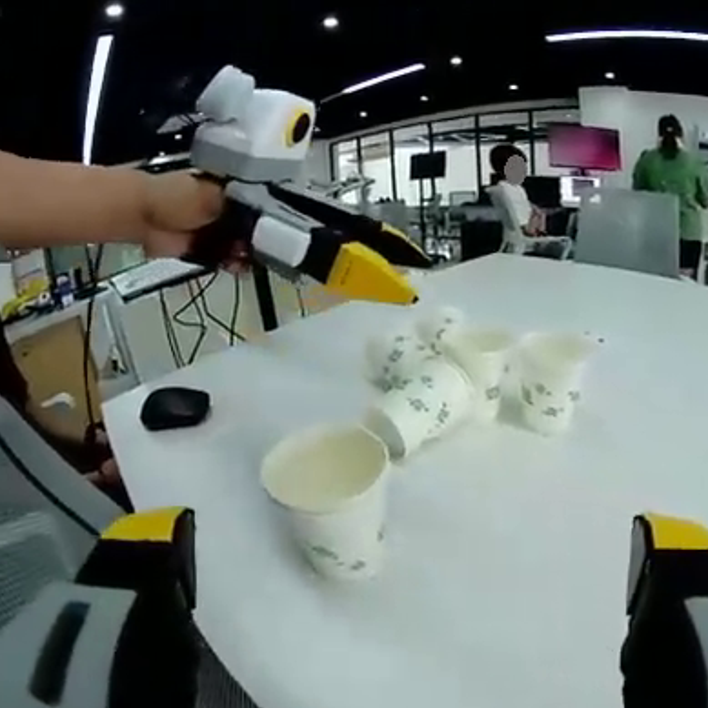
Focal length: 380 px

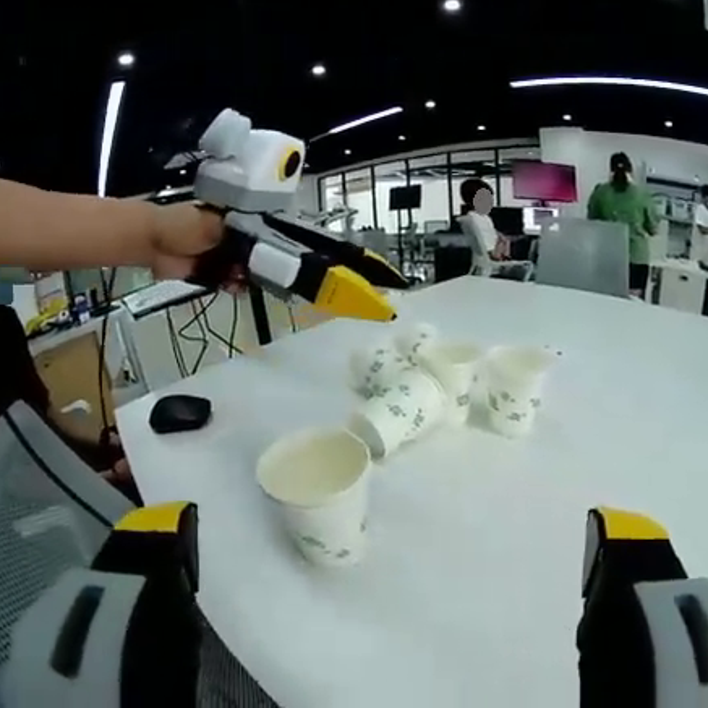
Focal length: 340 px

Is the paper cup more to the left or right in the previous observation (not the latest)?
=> right
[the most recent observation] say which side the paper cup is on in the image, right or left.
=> right
